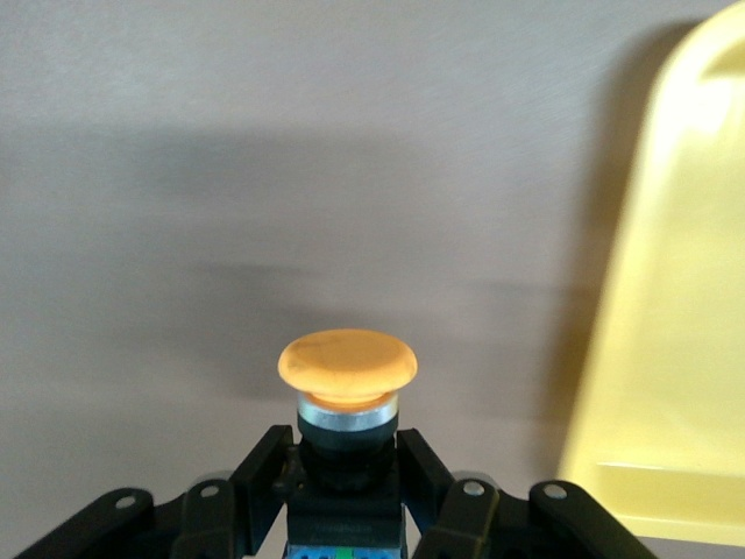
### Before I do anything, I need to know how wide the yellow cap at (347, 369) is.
3.8 cm

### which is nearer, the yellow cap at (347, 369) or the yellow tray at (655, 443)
the yellow cap

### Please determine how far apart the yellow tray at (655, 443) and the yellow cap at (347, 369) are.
23.7 cm

